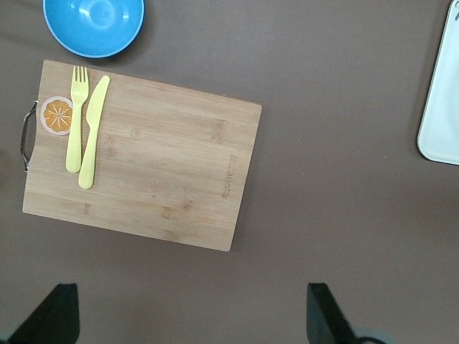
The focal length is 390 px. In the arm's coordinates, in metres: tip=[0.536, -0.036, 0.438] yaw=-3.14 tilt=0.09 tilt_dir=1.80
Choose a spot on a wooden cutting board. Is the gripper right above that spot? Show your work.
Wooden cutting board: at (176, 145)
Where the gripper would land: (205, 136)
Offset right in the image ≈ -0.044 m
Offset up in the image ≈ -0.012 m
Image right, in the arm's axes = (cos(yaw), sin(yaw)) = (cos(-3.14), sin(-3.14)) = (-1.000, -0.002)
Image up, in the arm's axes = (-sin(yaw), cos(yaw)) = (0.002, -1.000)
Move = offset right * image right + offset up * image up = -0.044 * (-1.000, -0.002) + (-0.012) * (0.002, -1.000) = (0.044, 0.012) m
New position = tip + move = (0.536, -0.036) + (0.044, 0.012) = (0.580, -0.024) m
Length of the move = sqrt(0.044^2 + 0.012^2) = 0.046 m
Lined up (within 0.02 m)? 0.046 >= 0.02, so no
